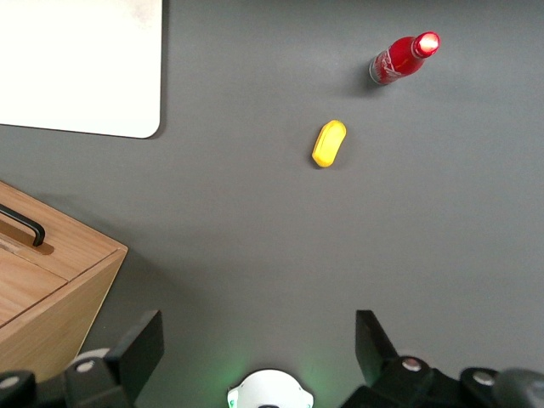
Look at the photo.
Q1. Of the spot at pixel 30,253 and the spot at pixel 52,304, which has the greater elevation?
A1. It's the spot at pixel 52,304.

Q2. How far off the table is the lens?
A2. It's 60.8 cm up.

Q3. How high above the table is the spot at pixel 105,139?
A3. It's 0.0 cm up.

